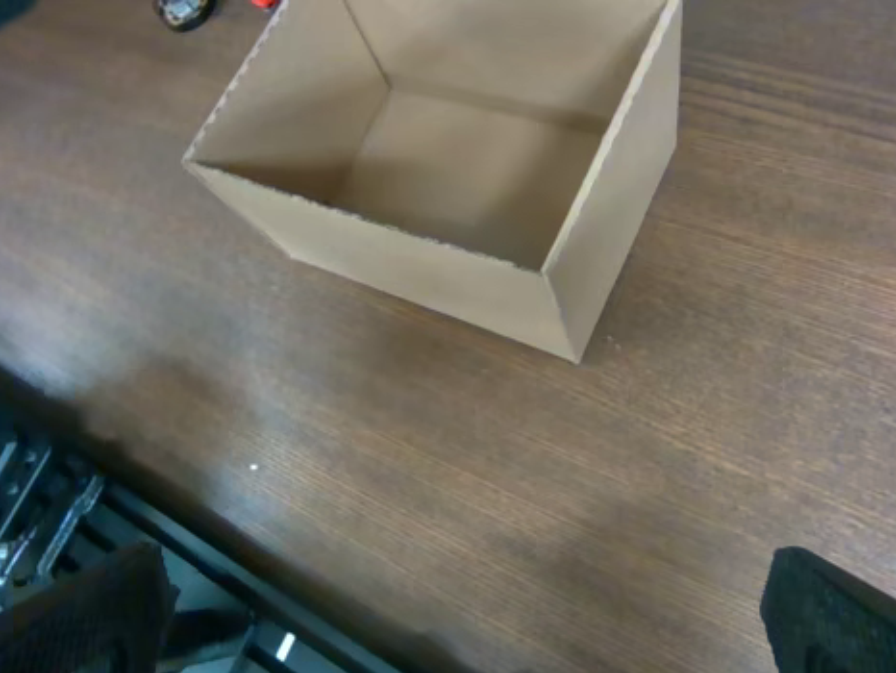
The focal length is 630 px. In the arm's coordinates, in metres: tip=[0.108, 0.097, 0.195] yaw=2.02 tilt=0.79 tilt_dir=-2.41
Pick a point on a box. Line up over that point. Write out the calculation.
Box: at (433, 141)
Where the gripper would land: (596, 560)
Gap right in the picture ~ -0.084 m
Gap up in the picture ~ 0.244 m
Picture right, in the arm's axes = (cos(yaw), sin(yaw)) = (cos(2.02), sin(2.02)) = (-0.434, 0.901)
Picture up, in the arm's axes = (-sin(yaw), cos(yaw)) = (-0.901, -0.434)
Move = gap right * picture right + gap up * picture up = -0.084 * (-0.434, 0.901) + 0.244 * (-0.901, -0.434) = (-0.183, -0.182) m
Goal = tip + move = (0.108, 0.097) + (-0.183, -0.182) = (-0.075, -0.085) m
Distance to move = sqrt((-0.183)**2 + (-0.182)**2) = 0.258 m
Lined up before moving (within 0.02 m)? 0.258 >= 0.02, so no
